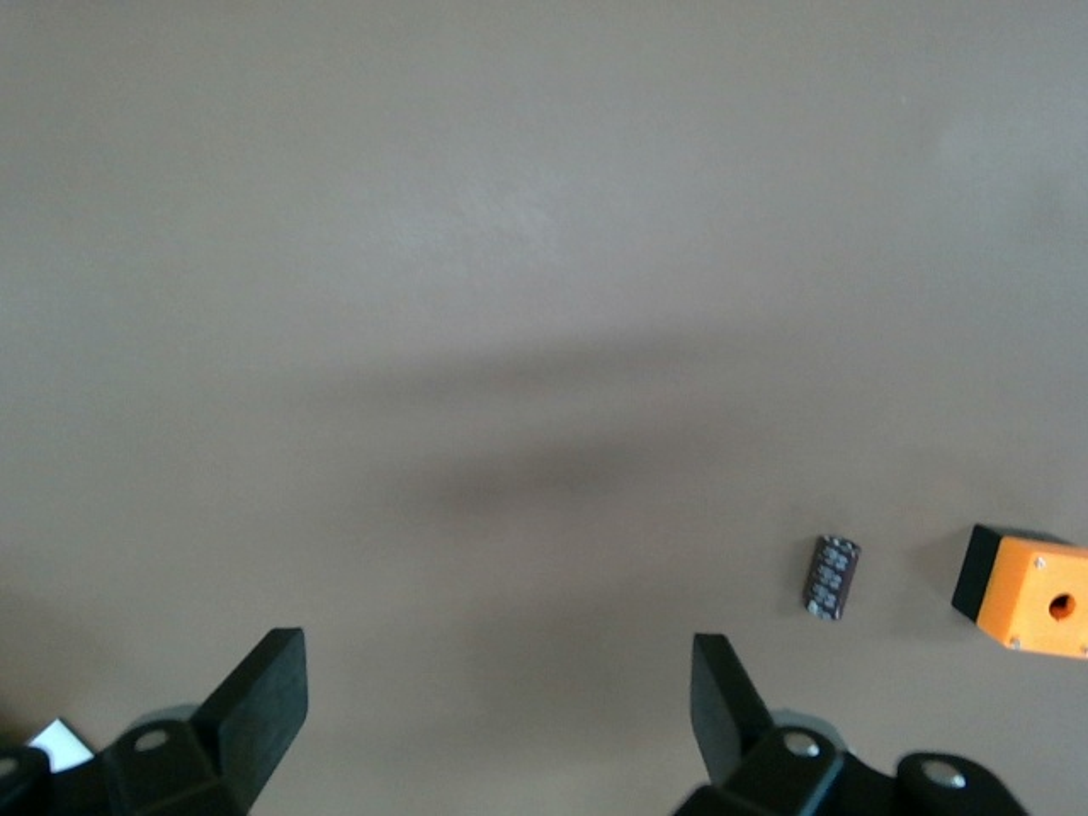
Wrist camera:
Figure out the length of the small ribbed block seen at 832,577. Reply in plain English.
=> The estimated length of the small ribbed block seen at 832,577 is 6.8 centimetres.
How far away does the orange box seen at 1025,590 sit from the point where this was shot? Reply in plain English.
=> Looking through the camera, the orange box seen at 1025,590 is about 48.9 centimetres away.
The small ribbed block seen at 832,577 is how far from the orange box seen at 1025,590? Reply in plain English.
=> Straight-line distance, the orange box seen at 1025,590 to the small ribbed block seen at 832,577: 13.6 centimetres.
